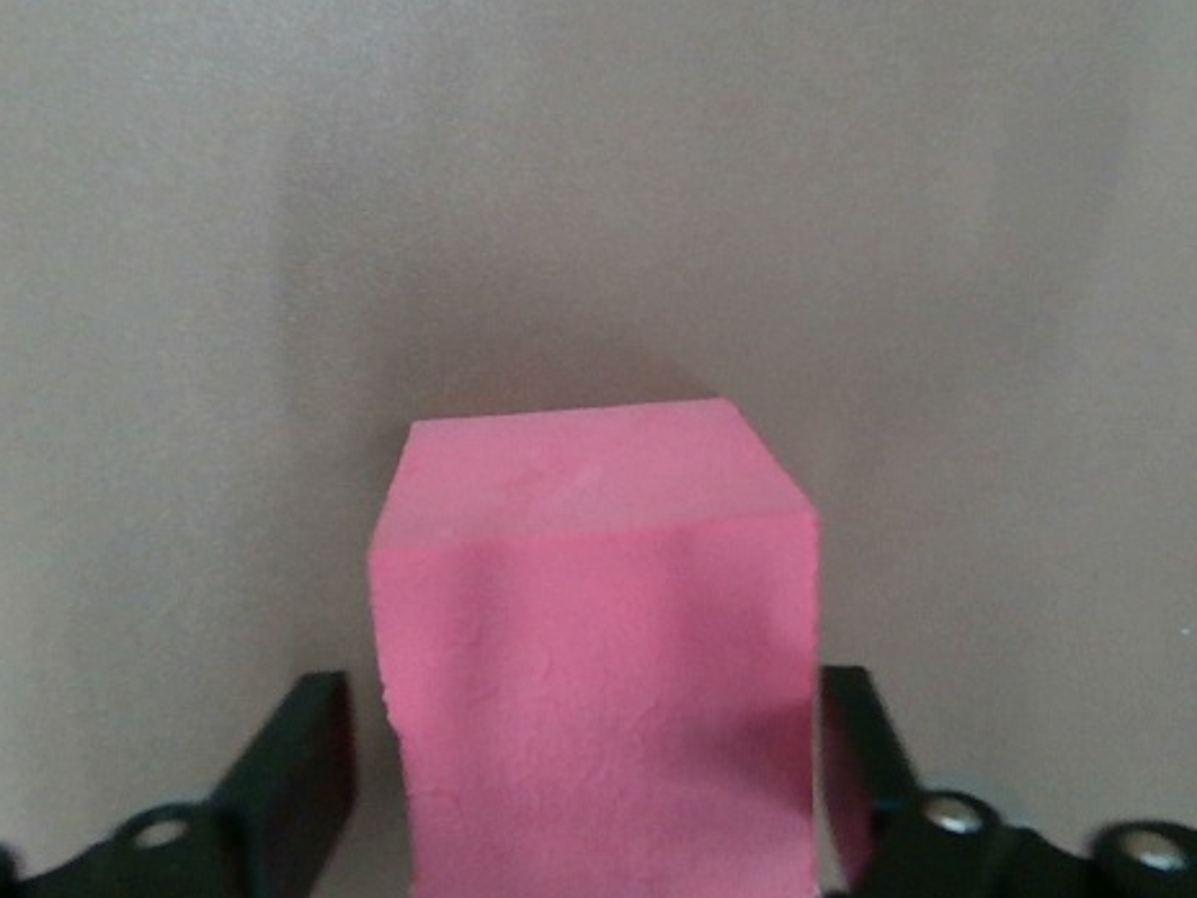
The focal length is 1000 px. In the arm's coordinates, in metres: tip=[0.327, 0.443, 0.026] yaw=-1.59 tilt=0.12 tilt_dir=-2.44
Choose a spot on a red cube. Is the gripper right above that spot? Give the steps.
Red cube: pixel (597, 687)
Spot straight below the gripper: (585, 703)
Error right in the image ~ 0.002 m
Error up in the image ~ 0.021 m
Image right, in the arm's axes = (cos(yaw), sin(yaw)) = (cos(-1.59), sin(-1.59)) = (-0.019, -1.000)
Image up, in the arm's axes = (-sin(yaw), cos(yaw)) = (1.000, -0.019)
Move = error right * image right + error up * image up = 0.002 * (-0.019, -1.000) + 0.021 * (1.000, -0.019) = (0.021, -0.002) m
Target = tip + move = (0.327, 0.443) + (0.021, -0.002) = (0.348, 0.441) m
Distance to move = sqrt(0.021**2 + (-0.002)**2) = 0.021 m
Lined up (within 0.02 m)? 0.021 >= 0.02, so no
